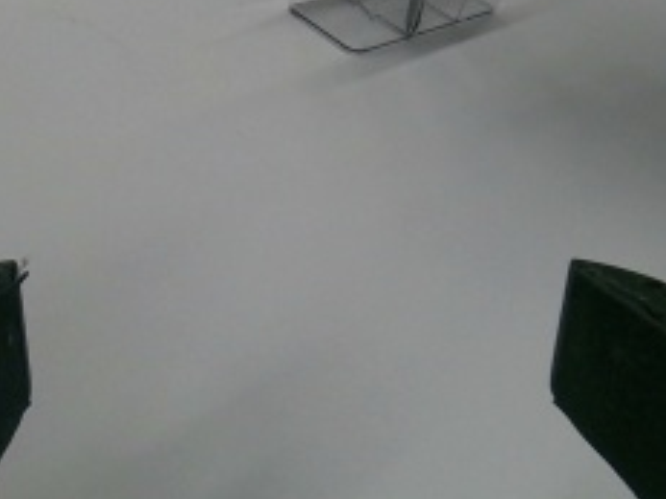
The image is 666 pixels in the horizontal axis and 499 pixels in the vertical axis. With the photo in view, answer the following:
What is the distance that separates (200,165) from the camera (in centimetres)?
25.0

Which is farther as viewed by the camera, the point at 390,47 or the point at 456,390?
the point at 390,47

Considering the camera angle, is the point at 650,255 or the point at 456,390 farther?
the point at 650,255

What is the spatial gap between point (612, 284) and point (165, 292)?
0.145 m

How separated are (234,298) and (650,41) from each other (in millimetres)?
340

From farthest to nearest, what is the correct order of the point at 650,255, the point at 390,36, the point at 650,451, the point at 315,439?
the point at 390,36 > the point at 650,255 > the point at 315,439 > the point at 650,451

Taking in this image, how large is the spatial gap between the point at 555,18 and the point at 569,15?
15 millimetres

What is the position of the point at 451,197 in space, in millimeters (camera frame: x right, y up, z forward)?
(47, 21, 271)

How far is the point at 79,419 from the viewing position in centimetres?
16.5

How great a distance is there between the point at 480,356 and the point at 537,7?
0.963 ft

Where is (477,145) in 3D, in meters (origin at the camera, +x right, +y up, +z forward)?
(0.064, 0.048, 0.302)

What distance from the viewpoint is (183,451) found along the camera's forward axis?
6.57 inches

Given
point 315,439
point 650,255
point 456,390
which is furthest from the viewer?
point 650,255

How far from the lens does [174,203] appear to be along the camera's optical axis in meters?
0.232

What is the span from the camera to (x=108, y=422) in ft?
0.547

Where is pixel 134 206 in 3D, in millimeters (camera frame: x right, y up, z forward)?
(-75, 16, 227)

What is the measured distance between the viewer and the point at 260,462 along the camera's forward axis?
0.171 m

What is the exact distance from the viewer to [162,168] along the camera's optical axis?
24.4 cm

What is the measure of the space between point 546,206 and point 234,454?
6.91 inches

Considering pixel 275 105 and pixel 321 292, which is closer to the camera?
pixel 321 292

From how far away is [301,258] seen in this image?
0.746 feet

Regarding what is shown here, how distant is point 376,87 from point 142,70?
0.115 m

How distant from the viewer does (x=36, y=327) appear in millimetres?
182
